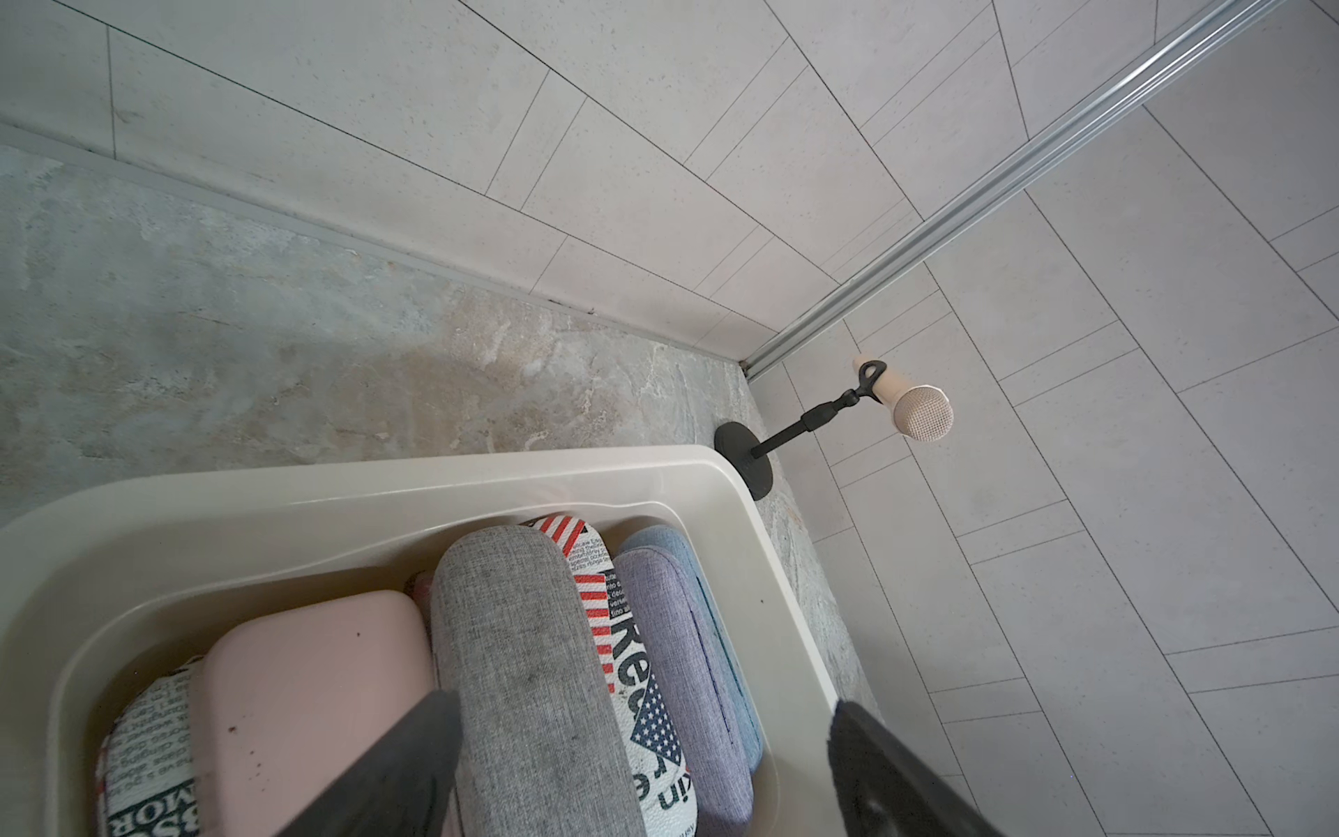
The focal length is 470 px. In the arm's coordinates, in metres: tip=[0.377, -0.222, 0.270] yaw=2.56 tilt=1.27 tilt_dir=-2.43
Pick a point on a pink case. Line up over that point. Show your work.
Pink case: pixel (304, 684)
Where the gripper would land: (335, 798)
Offset right in the image ~ -0.047 m
Offset up in the image ~ 0.019 m
Image right, in the arm's axes = (cos(yaw), sin(yaw)) = (cos(2.56), sin(2.56)) = (-0.836, 0.549)
Image up, in the arm's axes = (-sin(yaw), cos(yaw)) = (-0.549, -0.836)
Move = offset right * image right + offset up * image up = -0.047 * (-0.836, 0.549) + 0.019 * (-0.549, -0.836) = (0.029, -0.042) m
New position = tip + move = (0.377, -0.222) + (0.029, -0.042) = (0.406, -0.264) m
Length of the move = sqrt(0.029**2 + (-0.042)**2) = 0.051 m
Already lined up (within 0.02 m)? 0.051 >= 0.02, so no
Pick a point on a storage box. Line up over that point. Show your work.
Storage box: pixel (141, 565)
Where the gripper would land: (335, 798)
Offset right in the image ~ -0.097 m
Offset up in the image ~ 0.035 m
Image right, in the arm's axes = (cos(yaw), sin(yaw)) = (cos(2.56), sin(2.56)) = (-0.836, 0.549)
Image up, in the arm's axes = (-sin(yaw), cos(yaw)) = (-0.549, -0.836)
Move = offset right * image right + offset up * image up = -0.097 * (-0.836, 0.549) + 0.035 * (-0.549, -0.836) = (0.062, -0.083) m
New position = tip + move = (0.377, -0.222) + (0.062, -0.083) = (0.439, -0.305) m
Length of the move = sqrt(0.062**2 + (-0.083)**2) = 0.104 m
Already lined up (within 0.02 m)? 0.104 >= 0.02, so no
